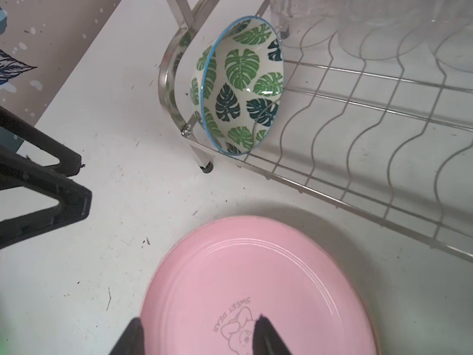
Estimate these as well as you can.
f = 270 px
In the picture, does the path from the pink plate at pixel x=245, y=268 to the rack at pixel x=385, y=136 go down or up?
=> Up
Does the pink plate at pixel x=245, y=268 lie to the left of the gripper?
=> No
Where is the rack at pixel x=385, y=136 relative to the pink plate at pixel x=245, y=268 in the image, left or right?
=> Right
